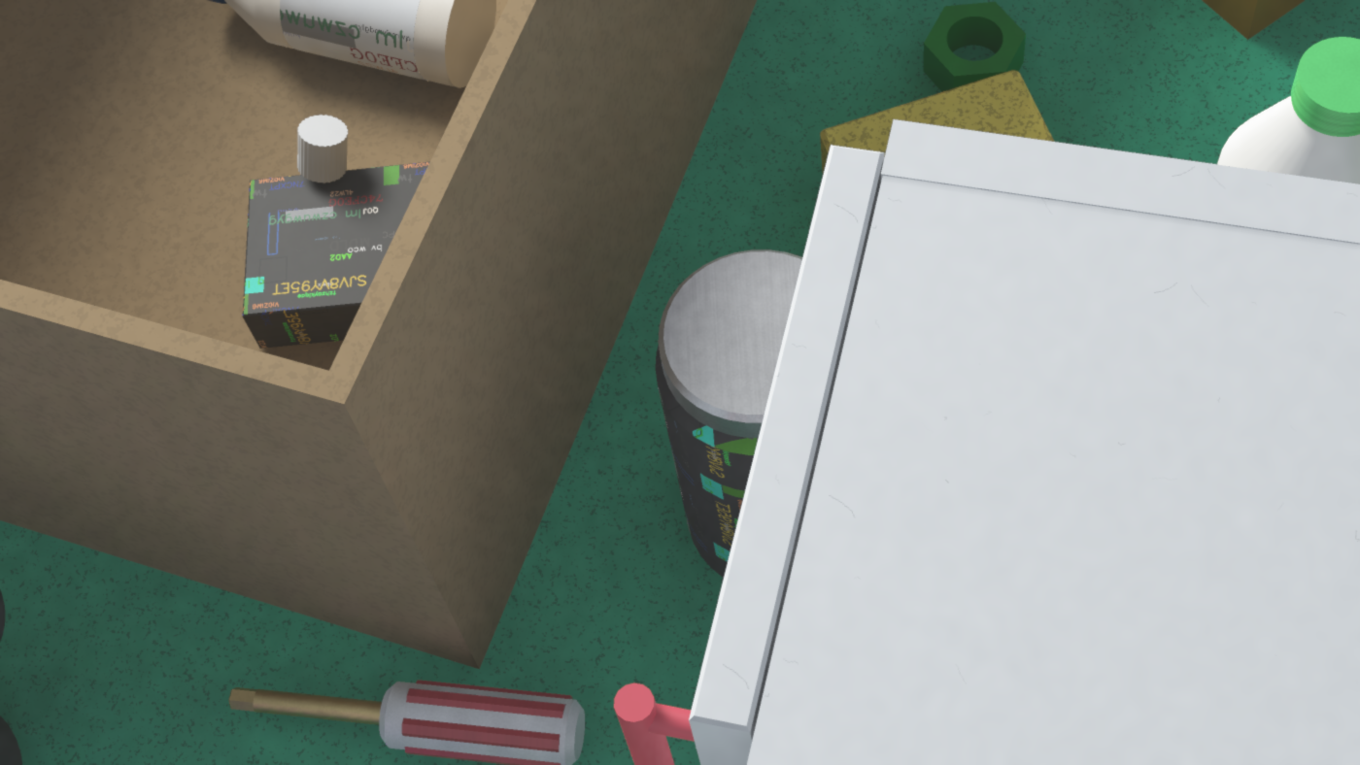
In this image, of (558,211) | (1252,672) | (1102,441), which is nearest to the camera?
(1252,672)

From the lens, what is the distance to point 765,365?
0.669m

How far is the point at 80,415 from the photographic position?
68.3cm

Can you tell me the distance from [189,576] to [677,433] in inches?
9.22

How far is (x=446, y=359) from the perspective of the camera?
663 millimetres

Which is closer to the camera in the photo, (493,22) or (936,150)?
(936,150)

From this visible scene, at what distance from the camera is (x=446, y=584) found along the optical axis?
2.364ft

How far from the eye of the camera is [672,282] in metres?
0.860

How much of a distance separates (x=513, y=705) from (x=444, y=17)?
0.306m

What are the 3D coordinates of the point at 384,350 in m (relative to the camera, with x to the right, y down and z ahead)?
(-0.089, -0.010, 0.610)

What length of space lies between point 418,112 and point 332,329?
0.398 ft

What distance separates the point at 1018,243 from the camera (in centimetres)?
49.9

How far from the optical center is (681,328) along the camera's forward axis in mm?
679

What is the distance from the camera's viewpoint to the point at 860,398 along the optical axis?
0.483 meters

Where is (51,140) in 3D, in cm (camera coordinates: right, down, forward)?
(-28.7, -11.1, 92.4)

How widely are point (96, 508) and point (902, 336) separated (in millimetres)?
399

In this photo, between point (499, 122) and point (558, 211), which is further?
point (558, 211)

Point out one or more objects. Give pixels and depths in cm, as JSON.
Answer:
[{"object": "nut", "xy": [971, 31], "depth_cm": 89.6}, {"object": "box", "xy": [319, 249], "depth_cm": 84.7}]
